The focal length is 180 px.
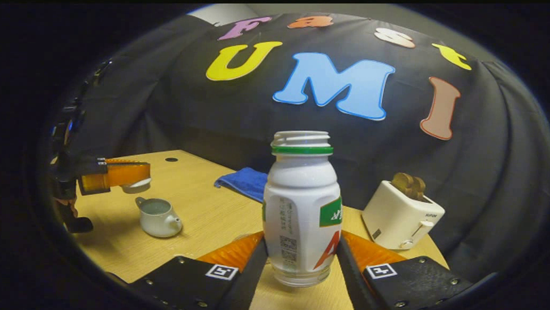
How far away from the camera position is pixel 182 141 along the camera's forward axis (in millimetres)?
781

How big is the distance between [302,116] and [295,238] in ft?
1.579

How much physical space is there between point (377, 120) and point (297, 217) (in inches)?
18.42

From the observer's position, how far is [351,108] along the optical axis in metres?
0.464

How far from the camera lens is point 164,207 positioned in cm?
23.5

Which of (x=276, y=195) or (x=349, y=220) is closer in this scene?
(x=276, y=195)

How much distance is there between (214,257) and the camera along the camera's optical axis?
0.282 feet

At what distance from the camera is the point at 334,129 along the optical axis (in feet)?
1.623

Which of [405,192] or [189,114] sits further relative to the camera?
[189,114]

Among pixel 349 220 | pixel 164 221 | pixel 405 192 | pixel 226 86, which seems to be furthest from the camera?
pixel 226 86

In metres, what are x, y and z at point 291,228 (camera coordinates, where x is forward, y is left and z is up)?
(0.097, -0.009, -0.050)

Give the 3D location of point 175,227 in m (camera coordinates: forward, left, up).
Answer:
(0.211, 0.154, -0.113)

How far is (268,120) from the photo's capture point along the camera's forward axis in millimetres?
579

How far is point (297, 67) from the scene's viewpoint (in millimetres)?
519

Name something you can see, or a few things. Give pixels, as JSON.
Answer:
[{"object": "water bottle", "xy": [301, 209]}, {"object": "white lid", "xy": [135, 186]}]

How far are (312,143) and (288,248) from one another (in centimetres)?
7.9

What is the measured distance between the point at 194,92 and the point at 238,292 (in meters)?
0.858

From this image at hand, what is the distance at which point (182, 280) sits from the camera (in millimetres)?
52
